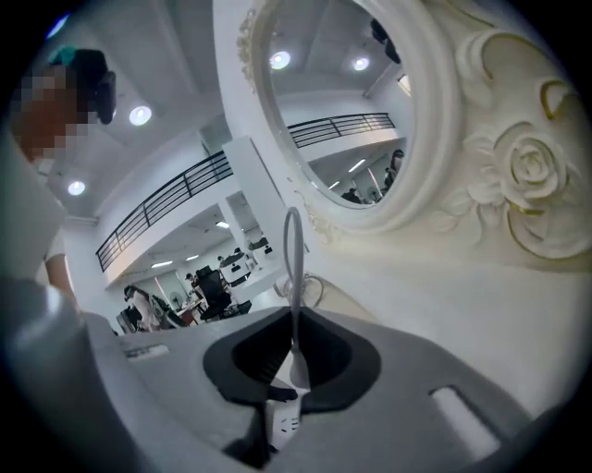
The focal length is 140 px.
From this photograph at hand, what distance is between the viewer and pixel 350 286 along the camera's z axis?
0.760 feet

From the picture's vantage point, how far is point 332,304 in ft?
1.12

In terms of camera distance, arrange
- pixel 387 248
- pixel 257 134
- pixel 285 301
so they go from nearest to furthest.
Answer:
1. pixel 387 248
2. pixel 285 301
3. pixel 257 134

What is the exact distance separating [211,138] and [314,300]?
5.19m

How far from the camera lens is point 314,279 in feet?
1.53

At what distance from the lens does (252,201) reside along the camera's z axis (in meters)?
1.05

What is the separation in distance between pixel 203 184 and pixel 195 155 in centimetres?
119.8

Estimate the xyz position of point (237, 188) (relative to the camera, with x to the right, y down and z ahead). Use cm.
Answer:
(-140.0, -111.7, 303.4)

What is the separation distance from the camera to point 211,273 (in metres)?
2.30

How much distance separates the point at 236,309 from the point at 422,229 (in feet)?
9.73

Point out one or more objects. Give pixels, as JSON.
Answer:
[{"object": "cable", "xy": [292, 269]}, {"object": "plug", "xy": [297, 361]}]

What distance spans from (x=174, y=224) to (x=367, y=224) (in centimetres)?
404.7

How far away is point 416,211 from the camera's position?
145 mm

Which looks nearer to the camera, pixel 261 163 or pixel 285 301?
pixel 285 301

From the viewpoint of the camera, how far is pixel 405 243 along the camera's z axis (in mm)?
196

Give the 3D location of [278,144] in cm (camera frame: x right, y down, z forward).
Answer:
(-6.6, -33.6, 45.4)

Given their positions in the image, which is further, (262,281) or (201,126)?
(201,126)

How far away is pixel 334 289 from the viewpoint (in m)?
0.40
